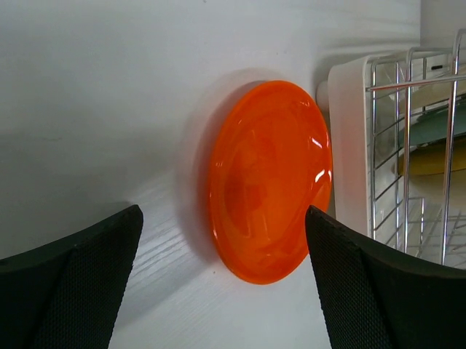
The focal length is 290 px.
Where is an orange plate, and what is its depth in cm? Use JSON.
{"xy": [271, 165], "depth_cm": 21.8}
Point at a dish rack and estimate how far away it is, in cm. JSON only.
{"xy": [368, 89], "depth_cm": 22.4}
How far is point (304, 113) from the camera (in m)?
0.230
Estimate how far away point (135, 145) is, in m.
0.145
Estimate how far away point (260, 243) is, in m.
0.217
